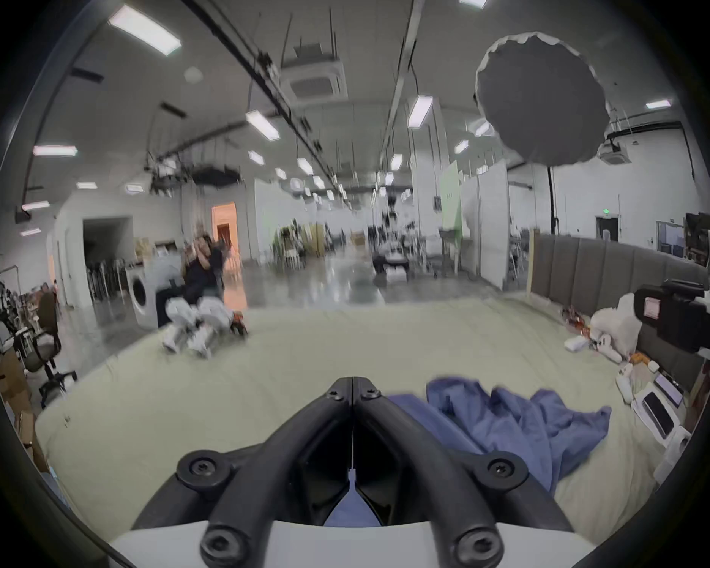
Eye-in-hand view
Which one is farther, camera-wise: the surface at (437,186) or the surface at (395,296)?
The surface at (437,186)

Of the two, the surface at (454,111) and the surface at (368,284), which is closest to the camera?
The surface at (368,284)

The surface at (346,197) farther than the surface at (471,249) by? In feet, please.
About 11.0 feet

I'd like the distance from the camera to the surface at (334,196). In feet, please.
About 22.8 feet

